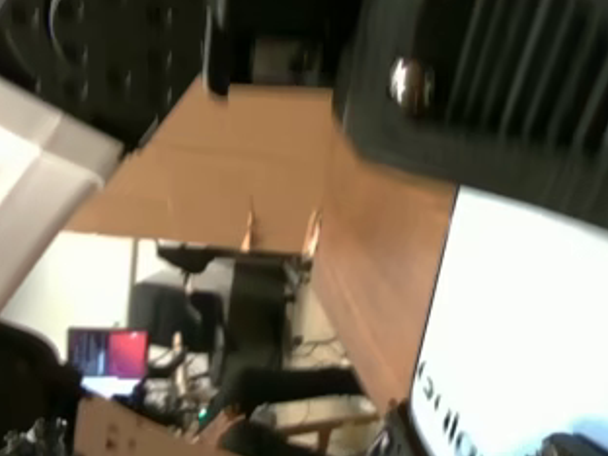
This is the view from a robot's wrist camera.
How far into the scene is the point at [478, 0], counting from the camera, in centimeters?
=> 9.2 cm.
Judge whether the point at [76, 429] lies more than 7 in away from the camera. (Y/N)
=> Y.
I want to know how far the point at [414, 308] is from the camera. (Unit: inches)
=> 25.1 in.
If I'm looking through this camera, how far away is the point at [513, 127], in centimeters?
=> 8.7 cm.
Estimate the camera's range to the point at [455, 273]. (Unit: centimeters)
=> 12.2 cm.
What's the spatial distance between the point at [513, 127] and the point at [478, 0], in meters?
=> 0.020 m.
